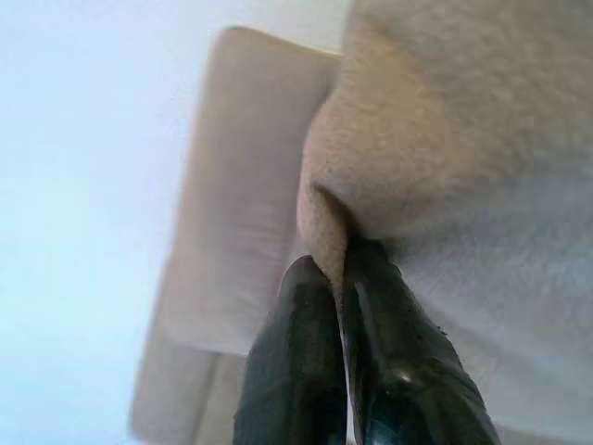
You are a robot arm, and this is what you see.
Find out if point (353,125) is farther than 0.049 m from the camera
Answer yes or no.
Yes.
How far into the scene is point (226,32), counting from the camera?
0.611 m.
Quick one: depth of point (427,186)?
0.071 m.
